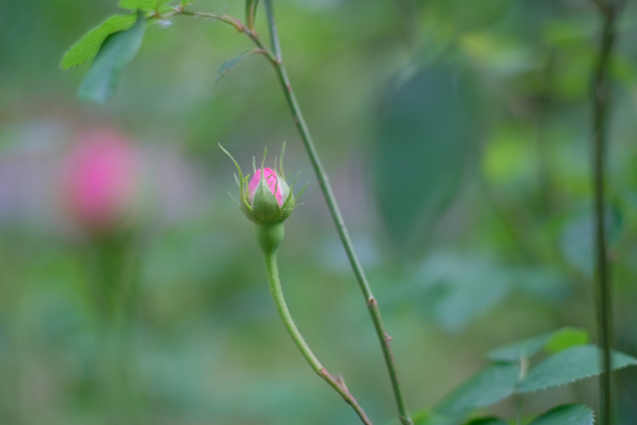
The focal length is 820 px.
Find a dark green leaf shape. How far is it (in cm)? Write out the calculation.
Position in the image: (422, 150)
Opposite edges: (401, 250), (441, 63)
Size in the image = sqrt((441 - 401)^2 + (250 - 63)^2) = 191 px
Real size ≈ 5.0 cm
Distance = focal length * real size / size in the image = 820 * 5.0 / 191 = 21.5 cm
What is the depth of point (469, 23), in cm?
23.7
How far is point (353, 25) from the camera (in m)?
0.321
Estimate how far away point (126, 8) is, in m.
0.165
